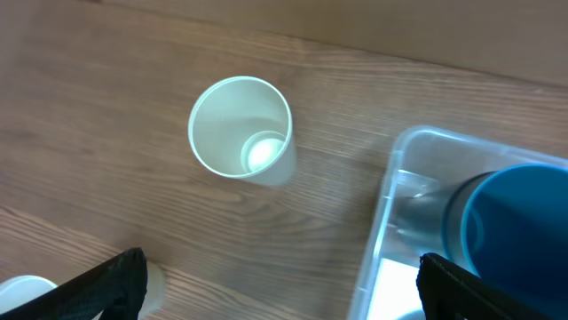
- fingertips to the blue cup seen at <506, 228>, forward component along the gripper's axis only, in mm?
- 124 mm
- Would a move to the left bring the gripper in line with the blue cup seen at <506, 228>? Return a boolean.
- false
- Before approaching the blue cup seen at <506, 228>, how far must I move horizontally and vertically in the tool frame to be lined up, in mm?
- right 190 mm, down 87 mm
